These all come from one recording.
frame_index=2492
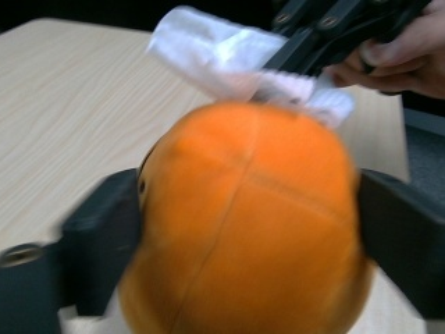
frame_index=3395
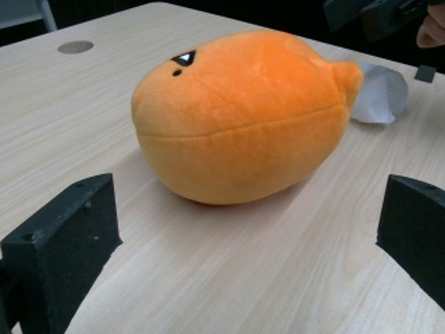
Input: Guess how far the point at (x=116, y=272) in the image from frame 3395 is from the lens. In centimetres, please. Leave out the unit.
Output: 18.8
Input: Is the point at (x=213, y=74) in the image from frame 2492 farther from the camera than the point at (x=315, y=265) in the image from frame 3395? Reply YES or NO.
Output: NO
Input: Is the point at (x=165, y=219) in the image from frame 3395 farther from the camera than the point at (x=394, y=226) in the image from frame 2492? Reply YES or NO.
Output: YES
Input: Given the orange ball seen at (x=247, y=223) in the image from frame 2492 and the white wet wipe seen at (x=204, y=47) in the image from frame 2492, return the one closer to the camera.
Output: orange ball
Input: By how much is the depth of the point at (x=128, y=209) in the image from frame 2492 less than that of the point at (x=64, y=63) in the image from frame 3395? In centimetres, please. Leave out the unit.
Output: 32.0
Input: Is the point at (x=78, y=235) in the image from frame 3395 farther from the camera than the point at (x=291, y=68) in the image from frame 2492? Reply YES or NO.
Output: NO
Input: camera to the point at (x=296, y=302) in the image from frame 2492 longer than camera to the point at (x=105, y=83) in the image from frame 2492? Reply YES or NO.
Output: NO
